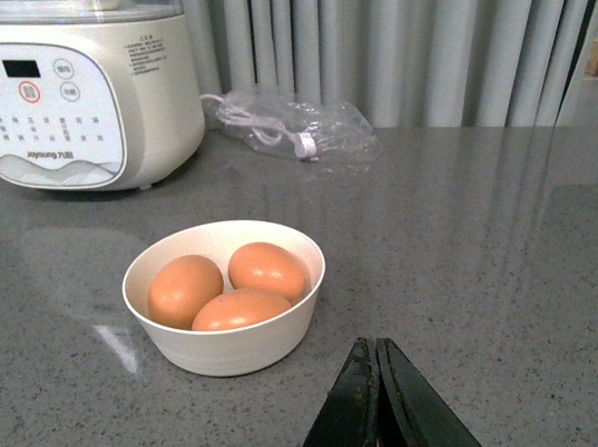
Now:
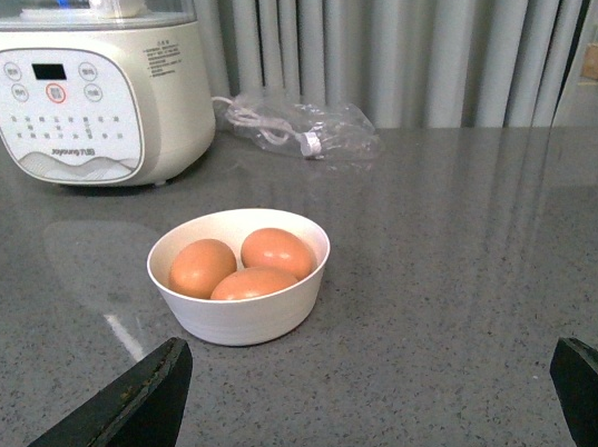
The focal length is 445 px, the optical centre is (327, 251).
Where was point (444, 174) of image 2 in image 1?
[446, 177]
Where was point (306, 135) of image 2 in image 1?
[301, 135]
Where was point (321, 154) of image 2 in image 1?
[316, 155]
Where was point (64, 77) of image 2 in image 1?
[37, 74]
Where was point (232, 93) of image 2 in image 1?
[222, 90]
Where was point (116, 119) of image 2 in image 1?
[95, 120]
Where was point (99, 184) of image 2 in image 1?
[79, 188]
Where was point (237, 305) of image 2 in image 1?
[222, 336]
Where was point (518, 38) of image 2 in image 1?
[522, 34]
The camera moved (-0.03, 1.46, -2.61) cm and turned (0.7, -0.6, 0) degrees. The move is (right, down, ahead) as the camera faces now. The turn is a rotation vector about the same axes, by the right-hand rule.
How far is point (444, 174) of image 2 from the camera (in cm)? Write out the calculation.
Same point in image 1: (446, 177)
Lens distortion: small
With the camera's turn undone = (446, 177) rotated by (-0.7, 0.6, 0) degrees = (451, 182)
Parallax in y = 182 - 174 = 8 px, too small to triangulate
Depth ~ 53.2 cm
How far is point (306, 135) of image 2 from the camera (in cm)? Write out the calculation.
Same point in image 1: (301, 135)
Lens distortion: small
With the camera's turn undone = (301, 135) rotated by (-0.7, 0.6, 0) degrees = (306, 141)
Parallax in y = 141 - 135 = 6 px, too small to triangulate
Depth ~ 56.9 cm
